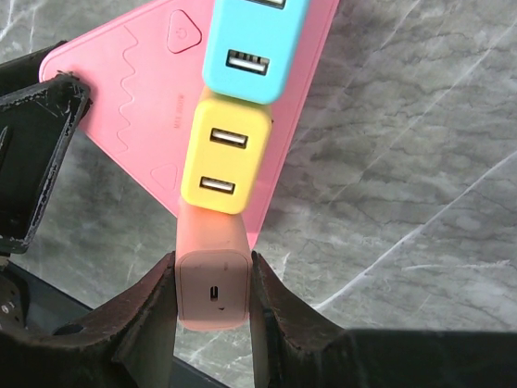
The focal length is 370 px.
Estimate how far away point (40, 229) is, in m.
0.33
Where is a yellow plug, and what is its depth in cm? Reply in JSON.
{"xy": [232, 127], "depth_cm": 11.8}
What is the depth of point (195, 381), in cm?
8.9
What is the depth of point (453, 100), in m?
0.15
